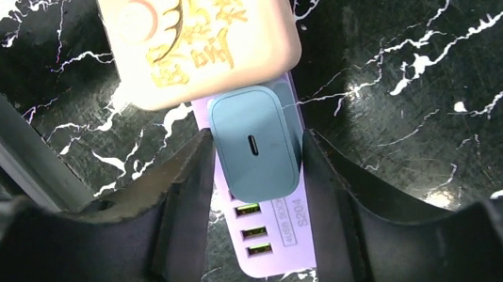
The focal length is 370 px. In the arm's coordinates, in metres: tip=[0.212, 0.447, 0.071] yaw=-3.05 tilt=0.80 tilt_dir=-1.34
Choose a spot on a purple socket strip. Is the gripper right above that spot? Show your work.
Purple socket strip: pixel (271, 236)
Going straight down, the gripper lands at: (257, 138)
Offset right in the picture ≈ 0.002 m
Offset up in the picture ≈ -0.055 m
Picture right, in the arm's axes = (cos(yaw), sin(yaw)) = (cos(-3.05), sin(-3.05)) = (-0.996, -0.091)
Picture up, in the arm's axes = (-sin(yaw), cos(yaw)) = (0.091, -0.996)
Move = offset right × picture right + offset up × picture up = 0.002 × (-0.996, -0.091) + (-0.055) × (0.091, -0.996) = (-0.007, 0.055) m
Goal = tip + move = (0.212, 0.447) + (-0.007, 0.055) = (0.205, 0.502) m
Length of the move = √((-0.007)² + 0.055²) = 0.055 m
Lined up (within 0.02 m)? 0.055 ≥ 0.02, so no
